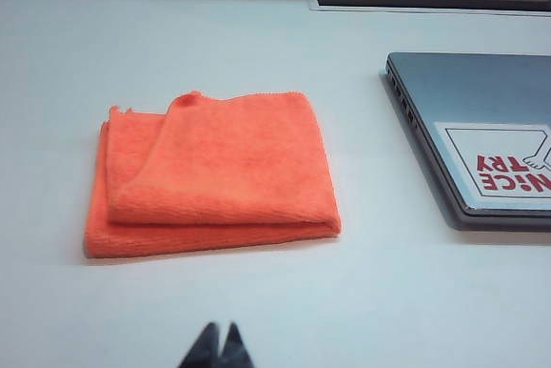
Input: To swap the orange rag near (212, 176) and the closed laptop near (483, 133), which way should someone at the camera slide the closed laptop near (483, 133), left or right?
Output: left
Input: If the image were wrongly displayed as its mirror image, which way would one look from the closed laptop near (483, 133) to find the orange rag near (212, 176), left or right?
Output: right
